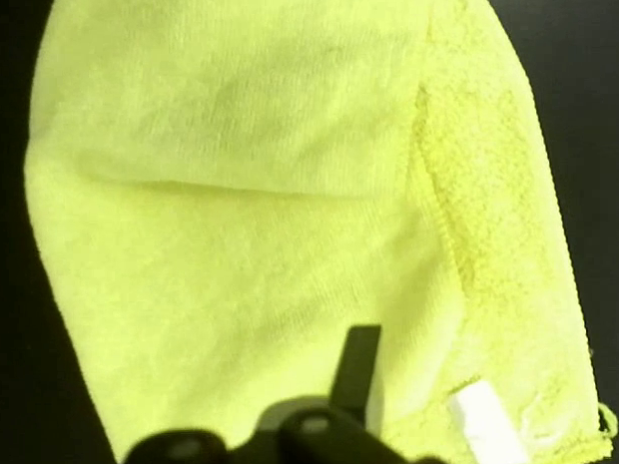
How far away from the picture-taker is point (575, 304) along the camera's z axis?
26.6 cm

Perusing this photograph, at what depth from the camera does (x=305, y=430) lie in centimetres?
11.4

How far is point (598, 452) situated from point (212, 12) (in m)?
0.220

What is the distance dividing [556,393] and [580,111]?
109 mm

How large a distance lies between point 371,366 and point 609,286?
0.173 metres

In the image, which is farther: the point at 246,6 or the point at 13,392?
the point at 13,392

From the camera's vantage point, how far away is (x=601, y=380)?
0.275 meters

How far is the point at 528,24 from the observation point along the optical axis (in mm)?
269

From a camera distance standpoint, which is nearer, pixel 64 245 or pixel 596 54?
pixel 596 54

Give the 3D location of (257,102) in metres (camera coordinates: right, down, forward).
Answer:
(-0.018, -0.046, 0.271)

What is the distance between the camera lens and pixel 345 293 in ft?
0.924

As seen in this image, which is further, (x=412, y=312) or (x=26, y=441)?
(x=26, y=441)

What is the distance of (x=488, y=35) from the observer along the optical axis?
26.3 cm

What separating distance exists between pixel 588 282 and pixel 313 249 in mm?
107

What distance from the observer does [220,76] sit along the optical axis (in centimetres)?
27.3

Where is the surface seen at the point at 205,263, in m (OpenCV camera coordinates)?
(-0.039, 0.012, 0.293)

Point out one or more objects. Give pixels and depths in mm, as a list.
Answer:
- white tag (489, 426): 277 mm

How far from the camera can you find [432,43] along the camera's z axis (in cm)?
26.6
